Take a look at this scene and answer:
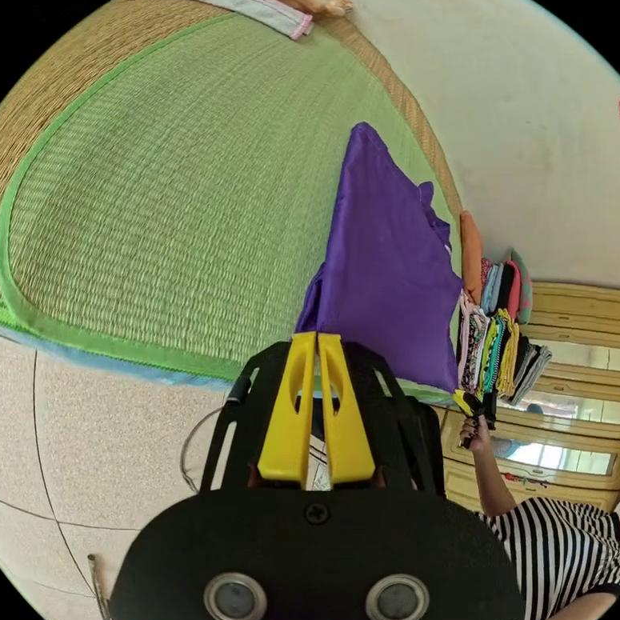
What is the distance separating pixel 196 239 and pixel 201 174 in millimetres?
54

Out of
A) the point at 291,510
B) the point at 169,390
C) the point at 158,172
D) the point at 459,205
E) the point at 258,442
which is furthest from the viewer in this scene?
the point at 459,205

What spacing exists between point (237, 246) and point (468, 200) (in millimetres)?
1158

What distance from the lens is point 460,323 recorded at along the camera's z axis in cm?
76.1

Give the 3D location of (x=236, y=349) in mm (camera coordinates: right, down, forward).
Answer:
(-54, 28, 158)

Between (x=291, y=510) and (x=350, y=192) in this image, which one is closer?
(x=291, y=510)

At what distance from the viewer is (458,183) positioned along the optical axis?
0.79 meters

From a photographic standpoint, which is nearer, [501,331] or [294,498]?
[294,498]

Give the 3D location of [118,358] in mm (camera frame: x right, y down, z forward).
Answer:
(-118, 25, 105)

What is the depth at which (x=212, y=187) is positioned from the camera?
15.0 cm

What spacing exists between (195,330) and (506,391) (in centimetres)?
97.7

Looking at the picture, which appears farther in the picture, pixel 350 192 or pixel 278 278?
pixel 350 192

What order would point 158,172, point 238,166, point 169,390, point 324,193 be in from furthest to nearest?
1. point 169,390
2. point 324,193
3. point 238,166
4. point 158,172

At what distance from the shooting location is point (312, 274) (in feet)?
0.72

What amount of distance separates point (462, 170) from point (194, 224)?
105.5 cm

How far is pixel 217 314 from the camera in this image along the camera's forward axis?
151 millimetres

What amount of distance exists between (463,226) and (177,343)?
1095 mm

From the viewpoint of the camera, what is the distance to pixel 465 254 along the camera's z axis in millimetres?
795

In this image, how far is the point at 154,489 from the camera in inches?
17.72

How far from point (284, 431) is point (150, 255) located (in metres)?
0.13

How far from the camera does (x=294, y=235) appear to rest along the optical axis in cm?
20.3

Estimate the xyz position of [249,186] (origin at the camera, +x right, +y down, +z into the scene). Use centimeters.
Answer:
(-5.1, -10.4, 17.1)

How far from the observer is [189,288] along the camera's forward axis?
138 millimetres
